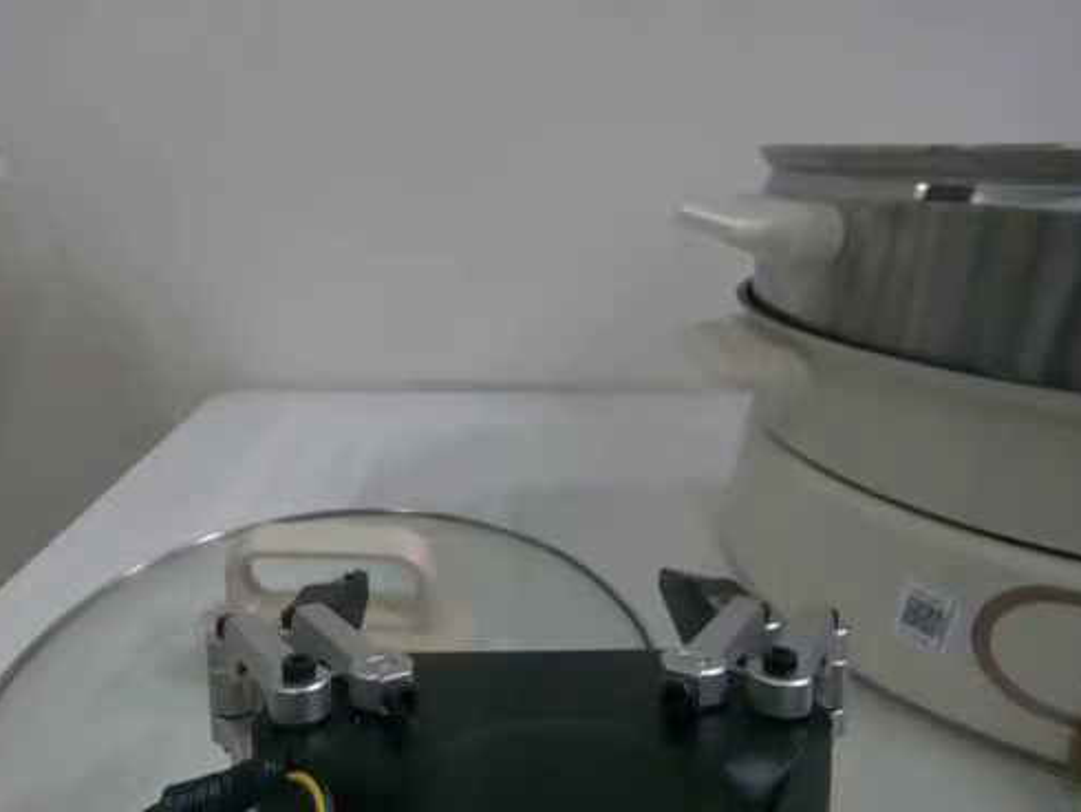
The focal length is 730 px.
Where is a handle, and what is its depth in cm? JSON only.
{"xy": [788, 232], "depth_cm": 28.4}
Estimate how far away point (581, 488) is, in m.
0.495
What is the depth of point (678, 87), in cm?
59.4
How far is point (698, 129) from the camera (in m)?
0.605
